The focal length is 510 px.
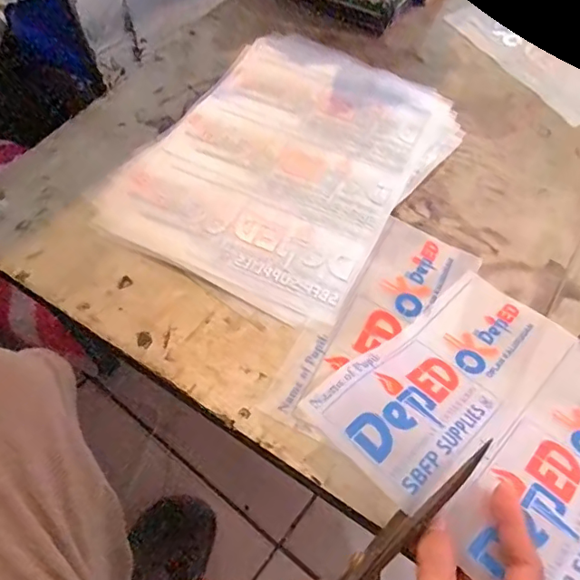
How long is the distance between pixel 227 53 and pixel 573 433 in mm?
617

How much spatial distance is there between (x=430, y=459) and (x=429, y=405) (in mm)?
46

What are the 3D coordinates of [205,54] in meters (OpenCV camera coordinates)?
(-0.115, -0.318, 0.686)

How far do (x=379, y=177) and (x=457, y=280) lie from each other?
143 mm

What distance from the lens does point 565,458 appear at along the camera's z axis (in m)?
0.367

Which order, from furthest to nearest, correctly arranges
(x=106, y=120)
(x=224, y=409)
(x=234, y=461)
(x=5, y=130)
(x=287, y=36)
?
(x=5, y=130), (x=234, y=461), (x=287, y=36), (x=106, y=120), (x=224, y=409)

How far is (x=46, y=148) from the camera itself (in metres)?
0.567

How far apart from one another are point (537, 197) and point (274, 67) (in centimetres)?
34.8

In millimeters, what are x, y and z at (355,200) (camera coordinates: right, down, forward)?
(68, -93, 529)

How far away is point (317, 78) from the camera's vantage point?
2.042 ft

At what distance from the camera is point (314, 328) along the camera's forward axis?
17.57 inches

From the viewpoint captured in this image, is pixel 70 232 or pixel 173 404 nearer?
pixel 70 232

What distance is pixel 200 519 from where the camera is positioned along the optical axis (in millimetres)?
687

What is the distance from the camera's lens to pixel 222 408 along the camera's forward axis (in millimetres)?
405

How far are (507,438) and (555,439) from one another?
0.041 meters

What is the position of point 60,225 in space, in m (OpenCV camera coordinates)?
(-0.232, -0.066, 0.513)

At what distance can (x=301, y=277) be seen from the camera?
1.547ft

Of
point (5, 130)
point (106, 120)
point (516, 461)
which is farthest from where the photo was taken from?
point (5, 130)

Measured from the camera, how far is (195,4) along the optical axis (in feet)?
2.434

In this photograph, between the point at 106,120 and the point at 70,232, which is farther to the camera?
the point at 106,120

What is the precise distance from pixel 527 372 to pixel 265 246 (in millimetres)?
258

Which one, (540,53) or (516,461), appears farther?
(540,53)

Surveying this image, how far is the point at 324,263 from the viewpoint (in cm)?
48.1
